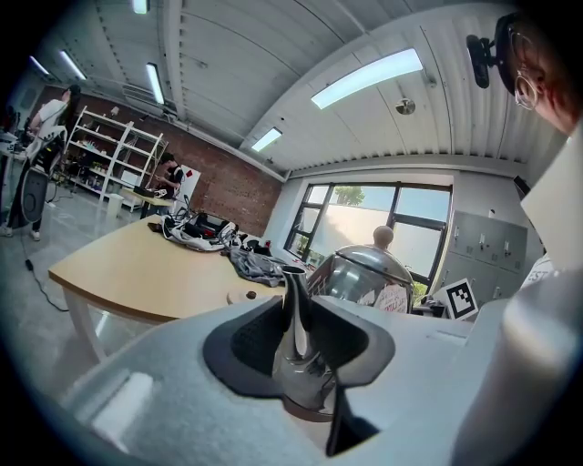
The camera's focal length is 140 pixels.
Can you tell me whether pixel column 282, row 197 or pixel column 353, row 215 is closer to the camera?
Pixel column 353, row 215
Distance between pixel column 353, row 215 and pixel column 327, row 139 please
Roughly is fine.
1.6m
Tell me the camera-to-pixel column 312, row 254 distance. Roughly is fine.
3.3m
